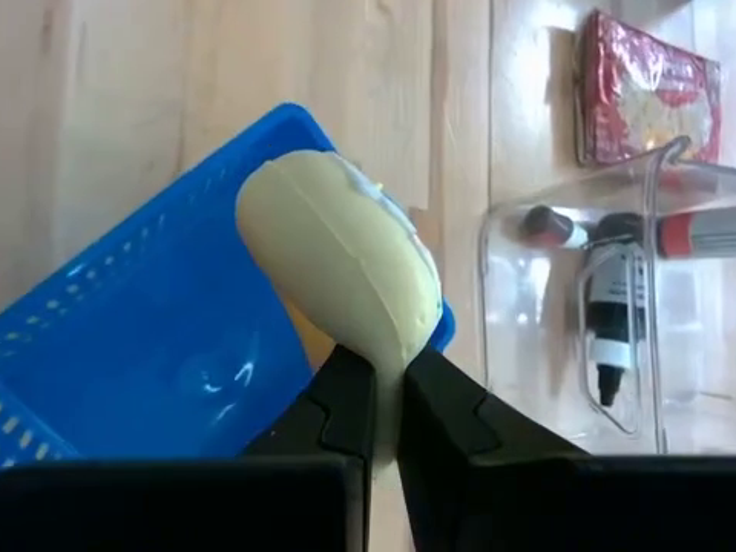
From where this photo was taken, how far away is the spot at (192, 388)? Around 21 cm.
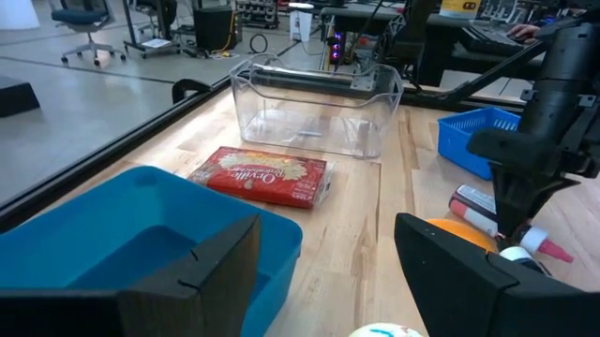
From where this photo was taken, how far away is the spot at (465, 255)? Around 7 cm.
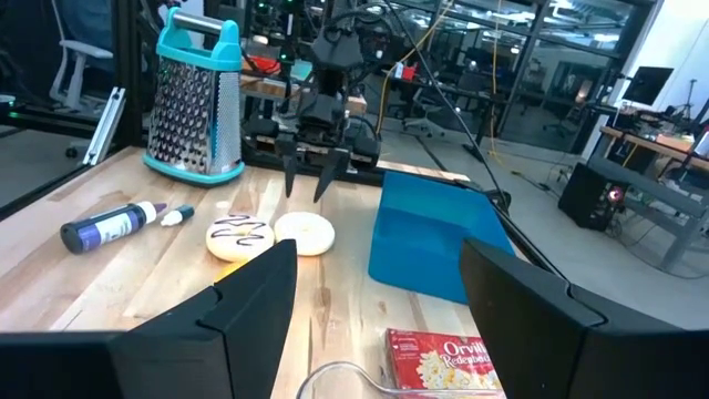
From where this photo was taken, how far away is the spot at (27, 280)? Around 34 cm.
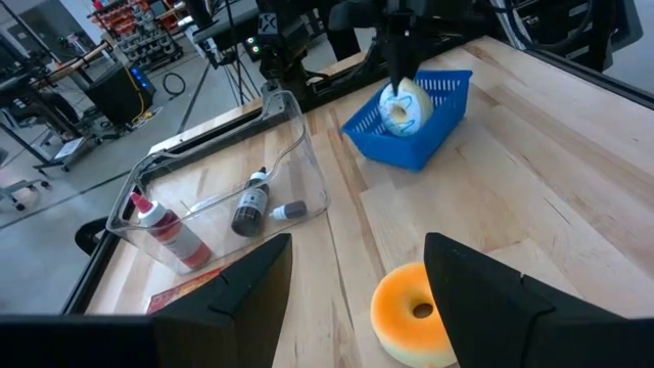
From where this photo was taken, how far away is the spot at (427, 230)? Around 34 cm.
